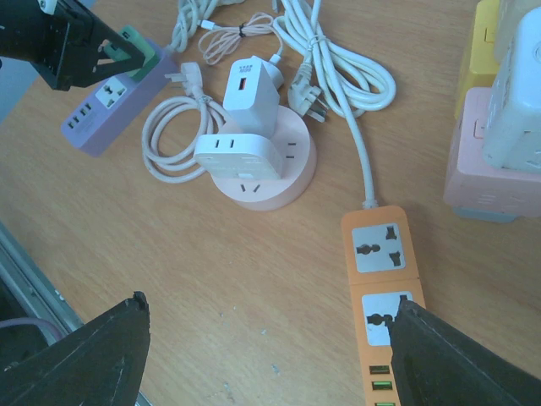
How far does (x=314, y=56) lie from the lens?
324mm

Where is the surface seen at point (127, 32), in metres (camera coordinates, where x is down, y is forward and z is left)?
(-0.182, 0.356, 0.152)

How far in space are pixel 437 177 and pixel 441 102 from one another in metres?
0.071

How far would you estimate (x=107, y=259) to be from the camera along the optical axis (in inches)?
14.24

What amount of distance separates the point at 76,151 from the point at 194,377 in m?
0.324

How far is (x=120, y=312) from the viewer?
0.264ft

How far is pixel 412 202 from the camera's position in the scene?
274 mm

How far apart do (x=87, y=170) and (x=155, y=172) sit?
113mm

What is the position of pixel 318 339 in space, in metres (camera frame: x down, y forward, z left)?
(0.111, 0.265, -0.040)

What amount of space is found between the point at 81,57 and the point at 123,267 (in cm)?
20.7

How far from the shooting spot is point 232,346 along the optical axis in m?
0.286

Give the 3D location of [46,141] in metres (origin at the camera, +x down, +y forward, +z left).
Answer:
(-0.083, 0.464, 0.313)

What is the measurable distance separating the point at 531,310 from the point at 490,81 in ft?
0.514

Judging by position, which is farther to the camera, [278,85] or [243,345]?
[278,85]

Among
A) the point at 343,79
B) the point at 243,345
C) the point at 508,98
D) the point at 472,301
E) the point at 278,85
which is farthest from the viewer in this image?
the point at 278,85

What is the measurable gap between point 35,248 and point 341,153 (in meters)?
0.382

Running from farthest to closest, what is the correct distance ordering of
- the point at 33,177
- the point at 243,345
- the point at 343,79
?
1. the point at 33,177
2. the point at 343,79
3. the point at 243,345

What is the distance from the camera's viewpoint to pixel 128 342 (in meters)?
0.083

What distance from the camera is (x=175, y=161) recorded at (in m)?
0.363

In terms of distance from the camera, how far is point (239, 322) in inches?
11.44

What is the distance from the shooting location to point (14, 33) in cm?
26.4

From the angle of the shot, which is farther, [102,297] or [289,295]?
[102,297]

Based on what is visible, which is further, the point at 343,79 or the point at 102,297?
the point at 102,297
